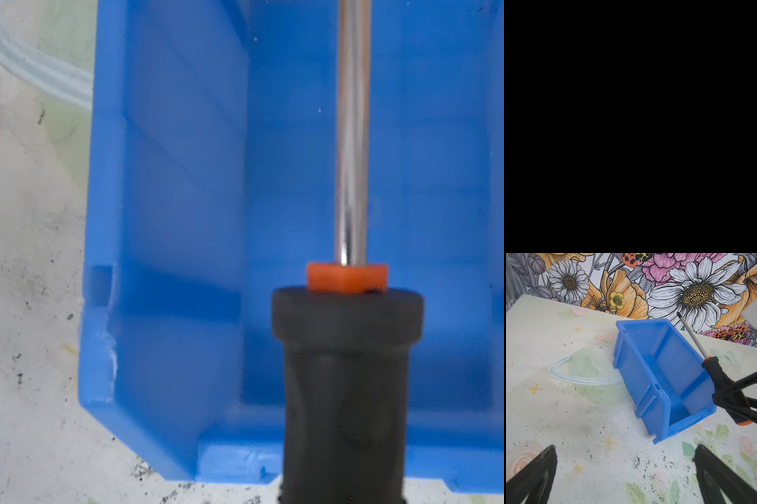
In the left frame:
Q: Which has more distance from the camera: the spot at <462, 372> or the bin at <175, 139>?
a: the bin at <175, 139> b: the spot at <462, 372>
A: b
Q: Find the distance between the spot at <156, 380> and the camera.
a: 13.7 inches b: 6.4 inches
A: b
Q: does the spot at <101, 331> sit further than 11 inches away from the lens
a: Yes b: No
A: b
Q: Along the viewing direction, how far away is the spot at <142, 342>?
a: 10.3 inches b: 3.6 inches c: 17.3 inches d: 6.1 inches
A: d
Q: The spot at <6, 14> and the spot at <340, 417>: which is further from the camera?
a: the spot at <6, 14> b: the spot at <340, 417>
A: a
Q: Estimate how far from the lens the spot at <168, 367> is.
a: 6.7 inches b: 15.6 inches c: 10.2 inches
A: a
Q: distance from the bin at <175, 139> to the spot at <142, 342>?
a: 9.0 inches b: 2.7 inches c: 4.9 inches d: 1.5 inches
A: b
